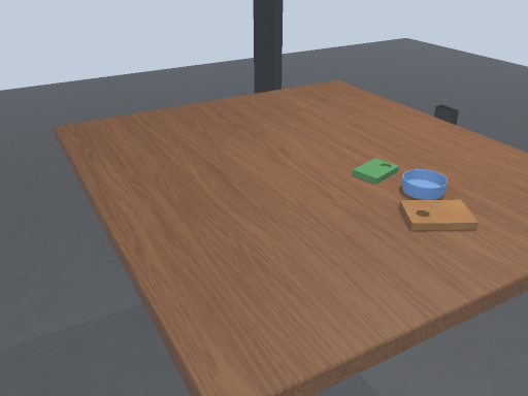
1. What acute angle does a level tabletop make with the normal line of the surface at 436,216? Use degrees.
90 degrees
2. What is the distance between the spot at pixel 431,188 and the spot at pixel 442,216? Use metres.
0.068 meters
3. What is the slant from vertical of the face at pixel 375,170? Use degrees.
89 degrees
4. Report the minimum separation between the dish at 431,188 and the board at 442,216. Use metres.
0.019 meters
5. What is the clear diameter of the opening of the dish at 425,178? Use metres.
0.068 meters
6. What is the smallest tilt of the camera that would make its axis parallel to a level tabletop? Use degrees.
28 degrees
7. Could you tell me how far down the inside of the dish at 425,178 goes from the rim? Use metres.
0.017 meters
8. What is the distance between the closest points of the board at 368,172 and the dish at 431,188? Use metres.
0.033 meters
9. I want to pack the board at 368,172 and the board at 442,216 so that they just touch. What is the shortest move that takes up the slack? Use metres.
0.080 meters
